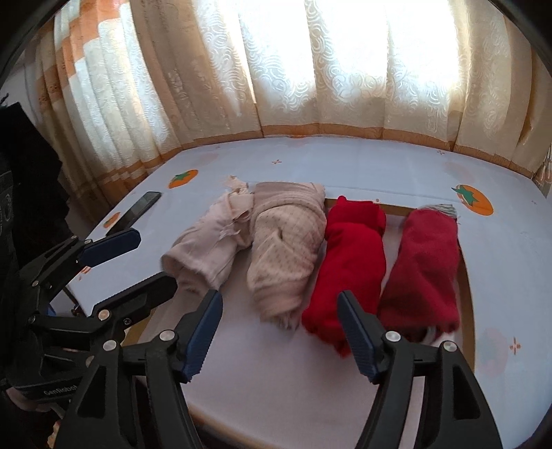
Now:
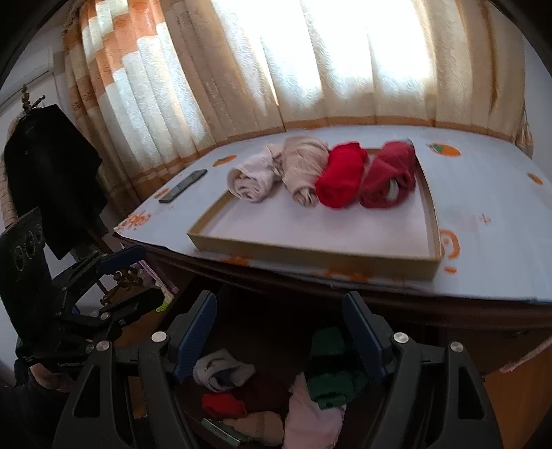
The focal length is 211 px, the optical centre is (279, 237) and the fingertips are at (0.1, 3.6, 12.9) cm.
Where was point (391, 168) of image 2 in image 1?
[435, 297]
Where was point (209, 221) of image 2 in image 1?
[150, 317]
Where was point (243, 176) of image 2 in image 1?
[184, 268]
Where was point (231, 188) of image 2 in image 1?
[170, 271]
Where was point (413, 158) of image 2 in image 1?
[457, 250]
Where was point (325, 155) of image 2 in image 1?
[320, 225]
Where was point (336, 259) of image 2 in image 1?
out of view
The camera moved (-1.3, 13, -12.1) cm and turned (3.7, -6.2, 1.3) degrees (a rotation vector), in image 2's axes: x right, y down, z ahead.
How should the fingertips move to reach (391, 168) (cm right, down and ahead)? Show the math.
Match in image 1: (435, 297)
Lens distortion: too large to triangulate
Depth by eye ≈ 21.6 cm
Right of the camera ≈ 13.4 cm
Down from the camera ≈ -8.2 cm
Offset = (right, down, depth) - fingertips = (13.4, -8.2, 21.6) - (0.1, 3.6, 12.9) = (13.3, -11.8, 8.7) cm
Between the fingers? no
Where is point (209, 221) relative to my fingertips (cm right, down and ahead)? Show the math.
Match in image 1: (150, 317)
Lens distortion: too large to triangulate
Depth by eye ≈ 30.7 cm
Right of the camera ≈ -10.5 cm
Down from the camera ≈ -2.3 cm
Offset = (right, down, depth) - fingertips = (-10.5, -2.3, 30.7) - (0.1, 3.6, 12.9) = (-10.6, -5.9, 17.8) cm
Between the fingers? no
